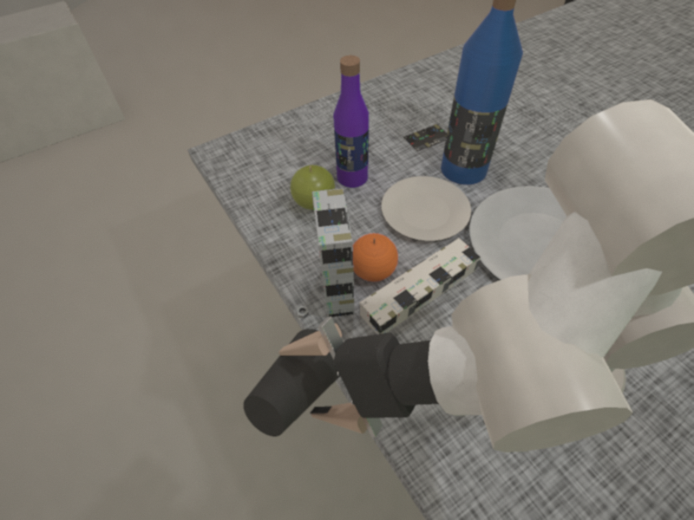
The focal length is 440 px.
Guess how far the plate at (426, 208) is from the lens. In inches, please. Its depth is about 30.7 in.
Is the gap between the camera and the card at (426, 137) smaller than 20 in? nope
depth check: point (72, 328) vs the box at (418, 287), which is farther I think point (72, 328).
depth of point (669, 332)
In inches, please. The depth is 15.3 in.
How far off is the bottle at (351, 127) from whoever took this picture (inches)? About 28.1 in.
